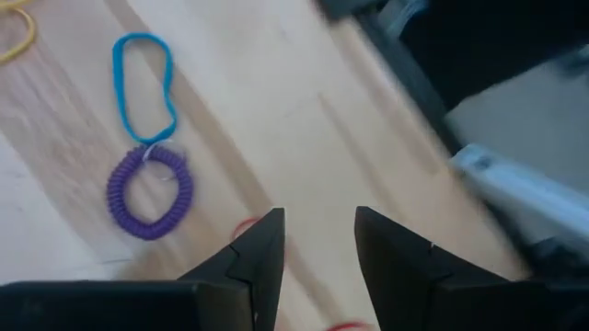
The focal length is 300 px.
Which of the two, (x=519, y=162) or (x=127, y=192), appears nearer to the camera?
(x=127, y=192)

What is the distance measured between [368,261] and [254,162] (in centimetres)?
12.1

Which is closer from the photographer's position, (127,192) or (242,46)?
(127,192)

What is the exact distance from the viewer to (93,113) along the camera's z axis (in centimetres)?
18.2

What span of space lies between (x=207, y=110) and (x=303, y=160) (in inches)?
2.81

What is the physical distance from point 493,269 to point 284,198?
168 mm

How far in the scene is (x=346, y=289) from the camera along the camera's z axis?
0.653 ft

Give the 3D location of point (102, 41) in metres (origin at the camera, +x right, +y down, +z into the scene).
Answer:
(-0.124, -0.081, 0.188)

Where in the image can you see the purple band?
[149,190]

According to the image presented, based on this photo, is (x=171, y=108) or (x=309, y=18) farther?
(x=309, y=18)

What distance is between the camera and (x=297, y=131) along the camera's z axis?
0.674ft

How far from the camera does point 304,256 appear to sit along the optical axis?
0.20m

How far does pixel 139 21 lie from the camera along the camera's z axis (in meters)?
0.19

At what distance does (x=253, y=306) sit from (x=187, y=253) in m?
0.14

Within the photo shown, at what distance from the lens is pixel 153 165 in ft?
0.61

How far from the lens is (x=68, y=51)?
0.604ft

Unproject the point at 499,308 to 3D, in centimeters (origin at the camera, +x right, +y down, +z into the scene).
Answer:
(2.9, 2.0, 4.2)

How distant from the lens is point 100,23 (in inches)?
7.46
